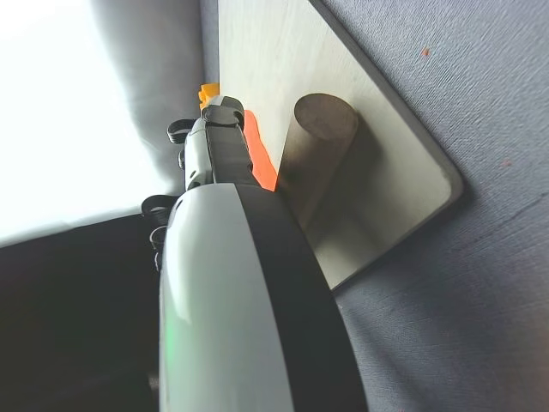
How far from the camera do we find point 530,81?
0.201 ft

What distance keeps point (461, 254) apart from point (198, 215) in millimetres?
87

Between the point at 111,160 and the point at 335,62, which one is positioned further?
the point at 111,160

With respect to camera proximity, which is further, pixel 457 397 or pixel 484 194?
pixel 457 397

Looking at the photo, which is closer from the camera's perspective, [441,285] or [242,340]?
[242,340]

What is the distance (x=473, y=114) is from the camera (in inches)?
2.96

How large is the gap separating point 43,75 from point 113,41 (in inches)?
3.45

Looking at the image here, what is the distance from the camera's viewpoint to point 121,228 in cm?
51.9

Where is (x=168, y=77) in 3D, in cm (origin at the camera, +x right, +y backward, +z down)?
(-14.5, -33.0, -18.8)

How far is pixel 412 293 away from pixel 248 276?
0.090 metres

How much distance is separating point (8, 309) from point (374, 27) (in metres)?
0.697

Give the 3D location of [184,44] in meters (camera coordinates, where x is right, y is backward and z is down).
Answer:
(-0.117, -0.305, -0.214)

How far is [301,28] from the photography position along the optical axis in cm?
12.7

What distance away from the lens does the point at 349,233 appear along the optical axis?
141 millimetres

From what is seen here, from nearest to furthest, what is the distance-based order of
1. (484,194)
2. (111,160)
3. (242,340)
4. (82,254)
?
1. (242,340)
2. (484,194)
3. (111,160)
4. (82,254)

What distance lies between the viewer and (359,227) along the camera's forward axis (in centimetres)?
13.3

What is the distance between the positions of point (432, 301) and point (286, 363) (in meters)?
0.085

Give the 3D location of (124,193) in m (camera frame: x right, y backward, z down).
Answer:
(-0.279, -0.465, -0.061)

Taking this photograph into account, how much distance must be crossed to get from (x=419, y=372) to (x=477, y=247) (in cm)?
7.8

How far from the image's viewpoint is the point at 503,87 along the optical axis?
0.067 metres

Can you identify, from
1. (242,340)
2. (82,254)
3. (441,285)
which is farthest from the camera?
(82,254)

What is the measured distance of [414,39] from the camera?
0.277 feet

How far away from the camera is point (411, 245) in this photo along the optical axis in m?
0.112
